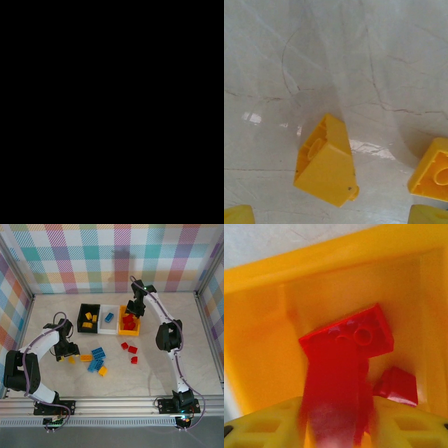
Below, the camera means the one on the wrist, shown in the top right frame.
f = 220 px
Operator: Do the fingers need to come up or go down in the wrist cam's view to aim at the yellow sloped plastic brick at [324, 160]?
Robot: up
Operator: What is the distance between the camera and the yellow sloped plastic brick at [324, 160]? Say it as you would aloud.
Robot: ten centimetres
